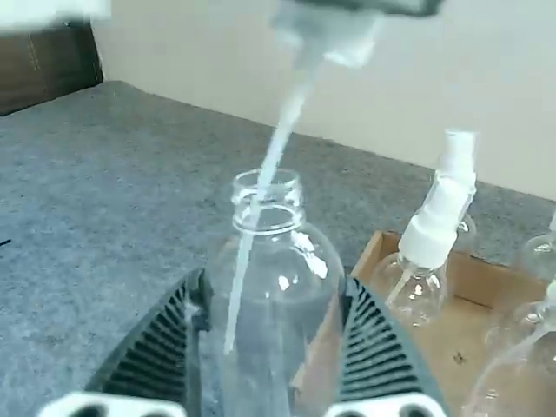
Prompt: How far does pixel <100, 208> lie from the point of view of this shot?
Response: Around 0.406 m.

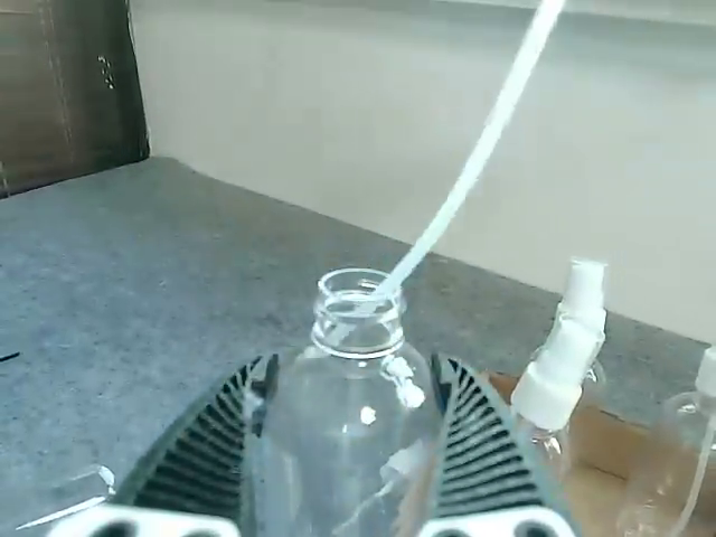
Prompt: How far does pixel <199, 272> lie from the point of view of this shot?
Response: Around 0.482 m.

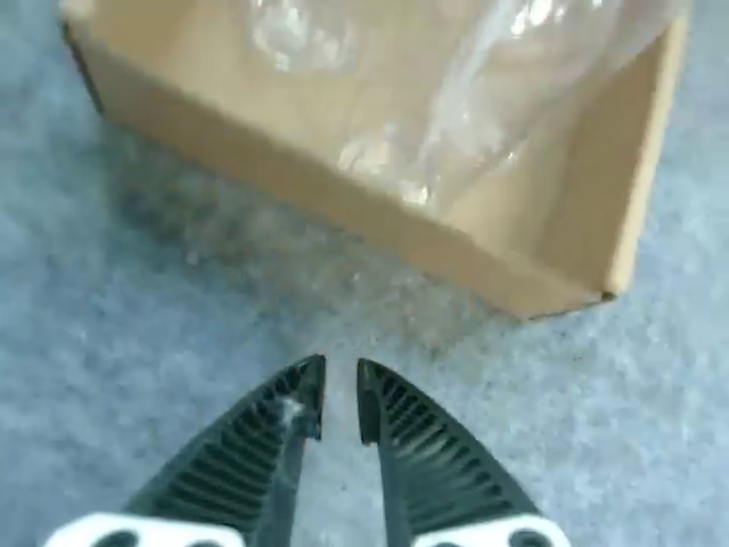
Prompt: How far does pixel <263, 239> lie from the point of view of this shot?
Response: Around 0.157 m.

